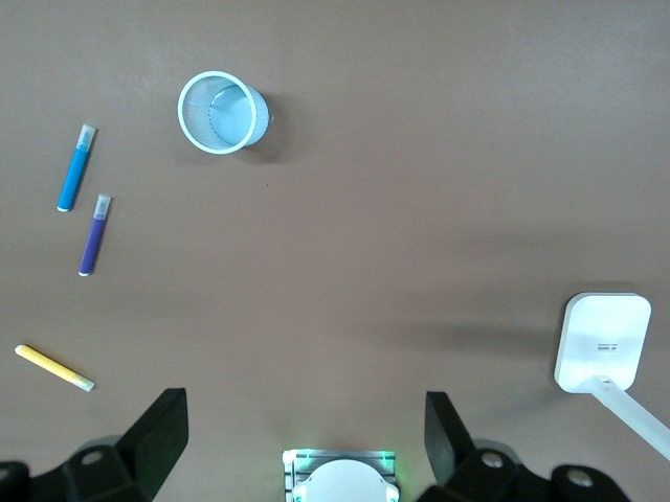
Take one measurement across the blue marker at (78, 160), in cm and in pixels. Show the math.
Physical size ≈ 13.0 cm
Endpoints: (63, 210), (90, 126)
Size in the image = sqrt((90 - 63)^2 + (210 - 126)^2) = 88 px
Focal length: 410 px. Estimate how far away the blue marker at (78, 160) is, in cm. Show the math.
Depth = focal length * physical size / size in the image = 410 * 13.0 / 88 = 60.6 cm
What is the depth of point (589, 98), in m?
0.53
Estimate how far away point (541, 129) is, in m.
0.55
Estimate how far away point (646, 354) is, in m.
0.63
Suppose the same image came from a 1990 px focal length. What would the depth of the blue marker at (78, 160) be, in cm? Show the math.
Depth = focal length * physical size / size in the image = 1990 * 13.0 / 88 = 294.0 cm
